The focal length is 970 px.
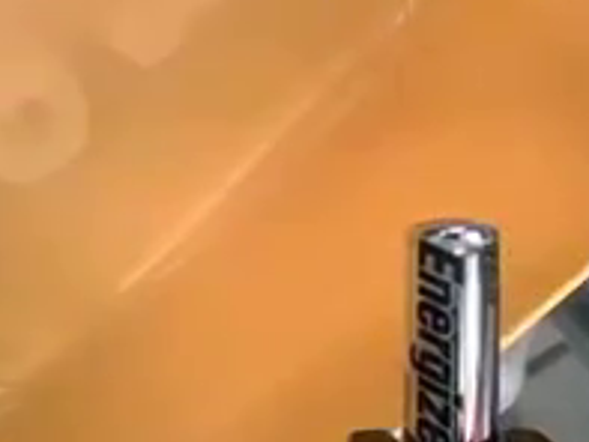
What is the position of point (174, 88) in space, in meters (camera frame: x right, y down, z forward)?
(-0.021, -0.023, 0.176)

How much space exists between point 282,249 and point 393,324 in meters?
0.03

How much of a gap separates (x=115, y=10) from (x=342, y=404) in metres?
0.08

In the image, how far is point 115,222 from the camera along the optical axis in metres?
0.19

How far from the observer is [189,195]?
0.19m

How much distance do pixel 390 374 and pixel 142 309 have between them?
5.7cm

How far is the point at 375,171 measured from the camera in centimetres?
18.4

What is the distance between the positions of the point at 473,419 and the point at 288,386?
8.3 centimetres

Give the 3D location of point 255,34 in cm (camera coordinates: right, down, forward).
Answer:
(-0.7, -3.3, 17.6)

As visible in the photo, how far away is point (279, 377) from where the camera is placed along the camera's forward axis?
173 millimetres

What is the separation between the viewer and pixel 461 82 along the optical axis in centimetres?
17.5

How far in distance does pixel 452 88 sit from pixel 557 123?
0.081 feet

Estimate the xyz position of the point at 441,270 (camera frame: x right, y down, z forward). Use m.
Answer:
(0.014, 0.005, 0.093)

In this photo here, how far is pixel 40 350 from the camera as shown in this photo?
19.7 cm

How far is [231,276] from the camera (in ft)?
0.62

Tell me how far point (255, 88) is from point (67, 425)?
2.95 inches

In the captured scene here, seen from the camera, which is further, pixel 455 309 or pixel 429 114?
pixel 429 114

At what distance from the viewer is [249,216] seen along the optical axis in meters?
0.19

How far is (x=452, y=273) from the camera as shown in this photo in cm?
9.3
